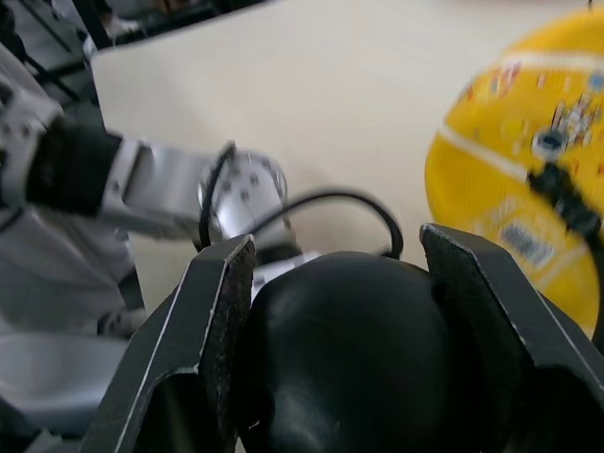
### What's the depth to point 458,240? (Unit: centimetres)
~8.2cm

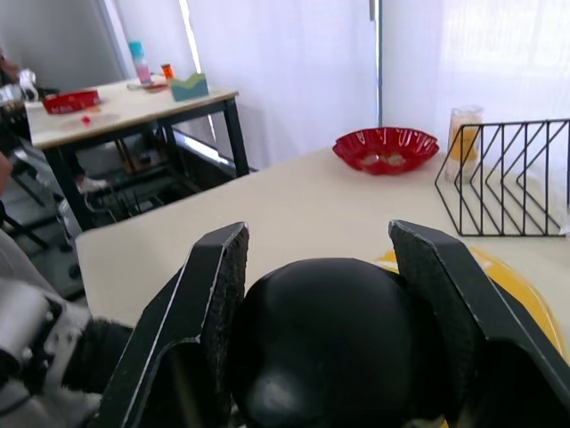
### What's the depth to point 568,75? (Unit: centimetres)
~64.3cm

